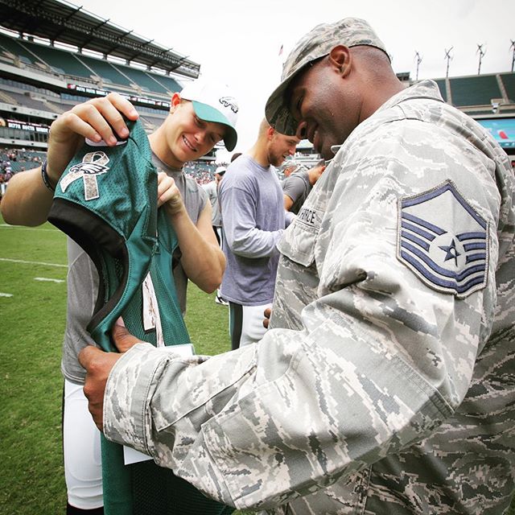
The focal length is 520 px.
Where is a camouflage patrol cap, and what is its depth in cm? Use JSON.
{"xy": [311, 53], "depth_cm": 99.5}
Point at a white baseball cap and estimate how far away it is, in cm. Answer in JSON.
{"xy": [214, 106], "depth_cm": 127.6}
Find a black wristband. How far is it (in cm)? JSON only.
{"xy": [46, 177], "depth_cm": 105.7}
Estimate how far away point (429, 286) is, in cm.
62.6
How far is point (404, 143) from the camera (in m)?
0.70
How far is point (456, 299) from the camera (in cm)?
64.1
